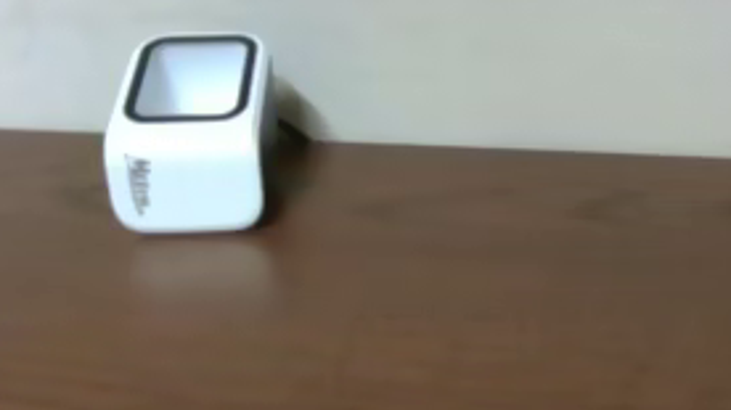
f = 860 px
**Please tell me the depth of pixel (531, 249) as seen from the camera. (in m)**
0.479

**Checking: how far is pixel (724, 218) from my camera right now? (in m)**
0.492

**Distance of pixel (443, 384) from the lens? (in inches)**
15.0

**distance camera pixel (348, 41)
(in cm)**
59.7

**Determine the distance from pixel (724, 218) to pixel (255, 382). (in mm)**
290

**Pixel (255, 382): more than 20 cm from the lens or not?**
yes

